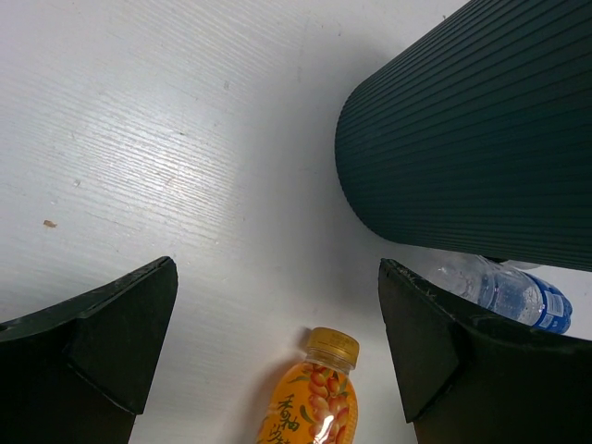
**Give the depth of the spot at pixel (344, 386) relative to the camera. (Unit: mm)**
253

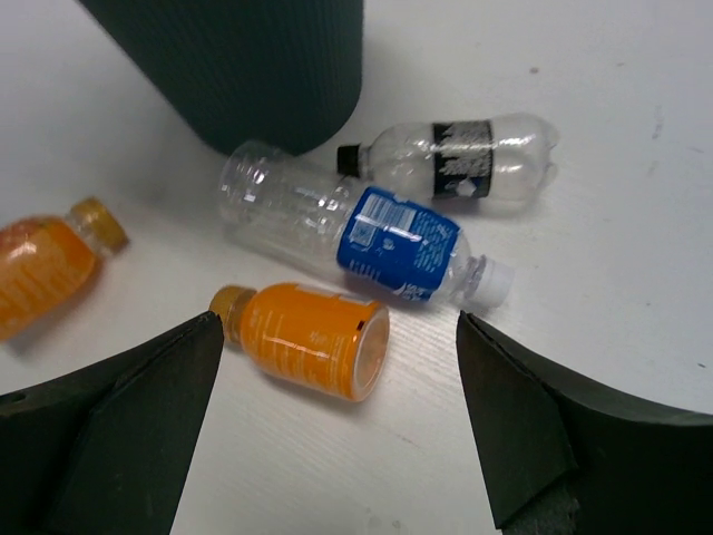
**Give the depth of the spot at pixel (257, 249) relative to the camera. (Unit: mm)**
348

